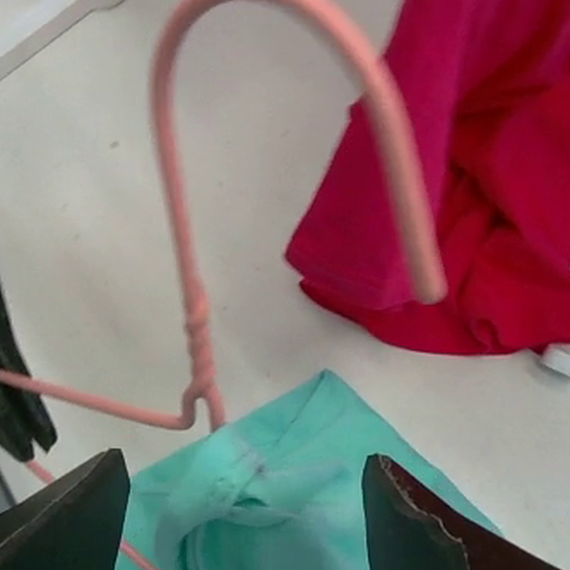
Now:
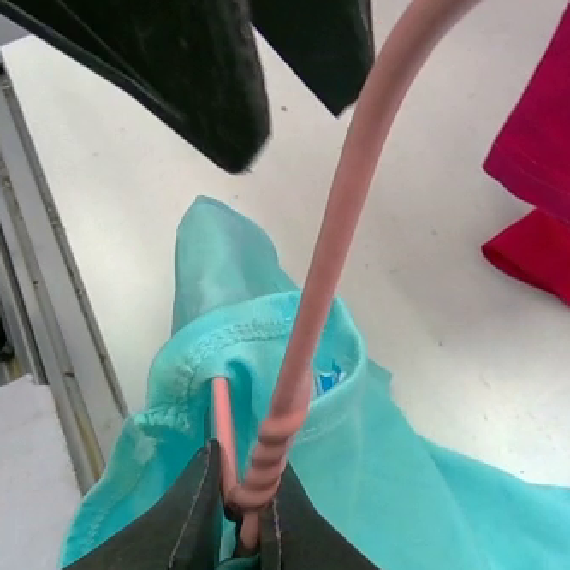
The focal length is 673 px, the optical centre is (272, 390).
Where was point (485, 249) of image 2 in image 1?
[301, 284]
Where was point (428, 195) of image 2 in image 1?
[251, 232]
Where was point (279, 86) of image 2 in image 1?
[107, 118]
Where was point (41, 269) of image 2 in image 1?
out of view
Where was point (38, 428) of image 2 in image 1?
out of view
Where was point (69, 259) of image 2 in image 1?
out of view
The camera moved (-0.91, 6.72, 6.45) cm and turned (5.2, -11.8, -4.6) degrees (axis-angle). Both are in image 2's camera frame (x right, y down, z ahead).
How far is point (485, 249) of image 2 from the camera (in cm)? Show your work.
Same point in image 1: (301, 284)
Lens distortion: small
Without the rotation = (301, 284) rotated by (-5.2, 11.8, 4.6) degrees = (448, 352)
Parallax in y = 352 - 249 = 103 px
Pixels from centre = 352 - 390 = -38 px
Depth = (focal length · move down - pixels from centre · move ahead) / parallax = (673 · 6.72 - (-38) · 6.45) / 103 = (4522.56 - (-245.1)) / 103 = 4767.66 / 103 = 46.3 cm
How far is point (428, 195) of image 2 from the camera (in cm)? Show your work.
Same point in image 1: (251, 232)
Lens distortion: small
Without the rotation = (251, 232) rotated by (-5.2, 11.8, 4.6) degrees = (400, 298)
Parallax in y = 298 - 195 = 103 px
Pixels from centre = 298 - 390 = -92 px
Depth = (focal length · move down - pixels from centre · move ahead) / parallax = (673 · 6.72 - (-92) · 6.45) / 103 = (4522.56 - (-593.4)) / 103 = 5115.96 / 103 = 49.7 cm
